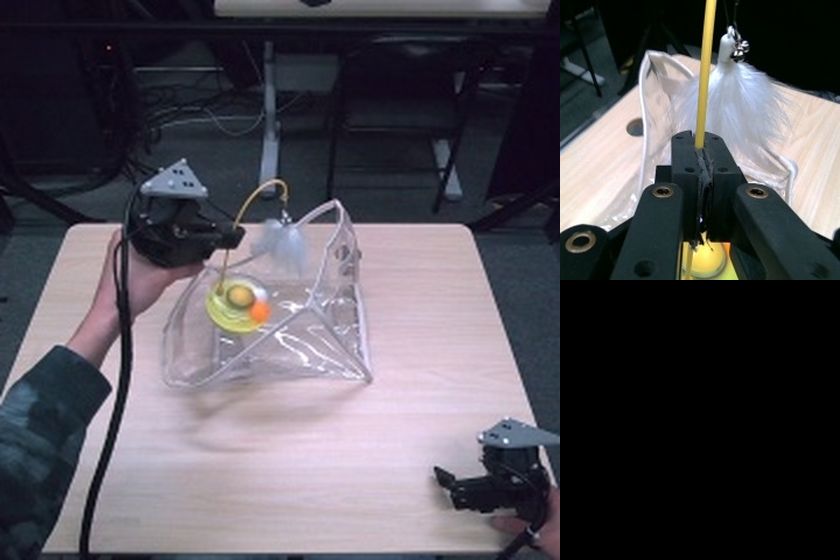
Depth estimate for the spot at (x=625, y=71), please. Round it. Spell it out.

One hundred sixty-four centimetres.

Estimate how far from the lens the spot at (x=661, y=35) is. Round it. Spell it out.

One hundred forty-two centimetres.

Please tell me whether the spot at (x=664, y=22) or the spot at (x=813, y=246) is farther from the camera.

The spot at (x=664, y=22).

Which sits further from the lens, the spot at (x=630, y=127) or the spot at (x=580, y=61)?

The spot at (x=580, y=61).

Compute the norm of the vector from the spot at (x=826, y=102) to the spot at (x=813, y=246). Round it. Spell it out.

Fifty-four centimetres.

